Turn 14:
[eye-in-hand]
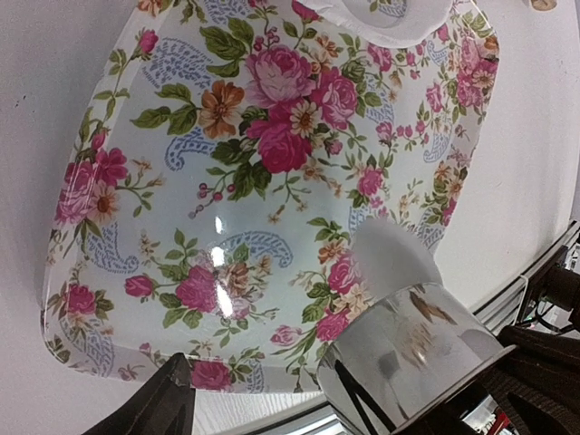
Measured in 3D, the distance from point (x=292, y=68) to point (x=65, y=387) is 21 centimetres.
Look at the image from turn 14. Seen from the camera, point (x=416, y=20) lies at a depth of 14 centimetres.
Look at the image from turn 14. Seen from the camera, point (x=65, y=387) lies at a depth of 13 centimetres.
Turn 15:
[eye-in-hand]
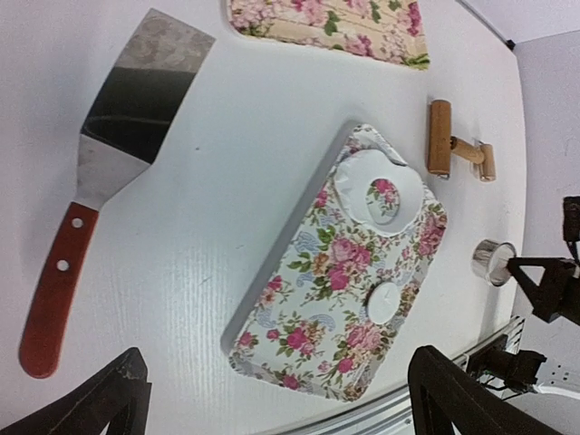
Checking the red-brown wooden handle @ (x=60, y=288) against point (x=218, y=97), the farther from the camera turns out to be point (x=218, y=97).
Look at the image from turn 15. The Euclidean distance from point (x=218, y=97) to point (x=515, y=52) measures 85 centimetres.
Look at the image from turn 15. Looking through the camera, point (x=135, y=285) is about 24 centimetres away.
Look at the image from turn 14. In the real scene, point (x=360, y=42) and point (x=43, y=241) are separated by 18 centimetres, point to point.
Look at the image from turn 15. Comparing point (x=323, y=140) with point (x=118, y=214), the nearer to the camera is point (x=118, y=214).
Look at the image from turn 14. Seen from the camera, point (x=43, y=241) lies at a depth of 11 centimetres.
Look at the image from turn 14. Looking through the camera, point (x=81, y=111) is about 10 centimetres away.
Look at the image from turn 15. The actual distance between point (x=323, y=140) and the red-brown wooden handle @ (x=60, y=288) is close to 27 centimetres.
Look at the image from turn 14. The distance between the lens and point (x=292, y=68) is 13 centimetres.
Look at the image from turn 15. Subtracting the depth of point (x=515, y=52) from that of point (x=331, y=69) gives -29 centimetres.
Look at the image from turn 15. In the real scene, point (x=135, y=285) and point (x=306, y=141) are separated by 21 centimetres, point to point.
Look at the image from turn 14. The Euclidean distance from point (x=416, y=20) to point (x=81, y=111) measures 18 centimetres.
